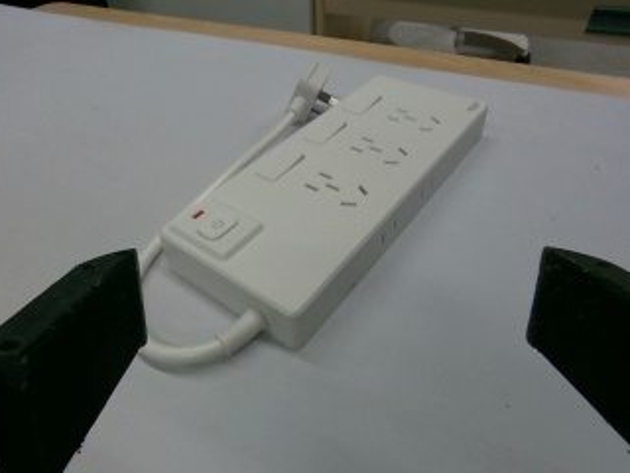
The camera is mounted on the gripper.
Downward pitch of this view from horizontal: 44 deg
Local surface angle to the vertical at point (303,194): 89 deg
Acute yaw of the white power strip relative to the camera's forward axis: 37 deg
